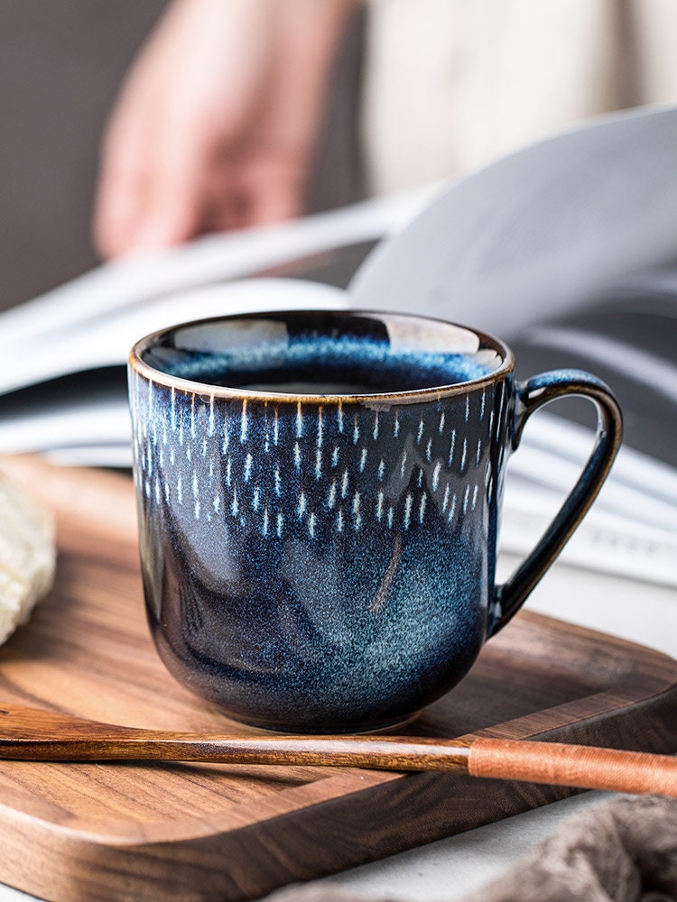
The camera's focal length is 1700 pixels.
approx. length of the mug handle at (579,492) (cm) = 6.7
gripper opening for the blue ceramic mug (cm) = 10.1
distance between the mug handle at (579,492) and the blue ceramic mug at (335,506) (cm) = 7.1
